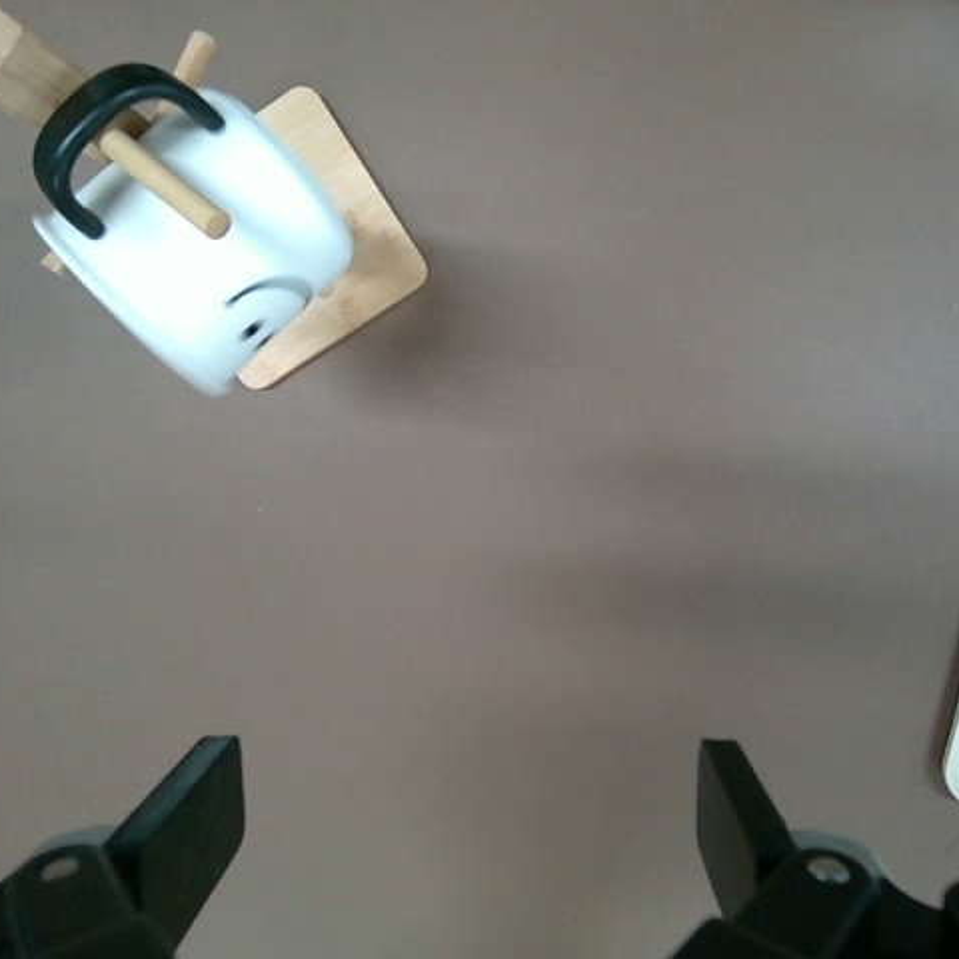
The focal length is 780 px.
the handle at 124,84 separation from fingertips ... 24.5 cm
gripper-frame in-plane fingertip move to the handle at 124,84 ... 12.0 cm to the left / 18.7 cm up
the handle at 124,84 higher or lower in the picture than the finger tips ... higher
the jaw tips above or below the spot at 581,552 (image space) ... below
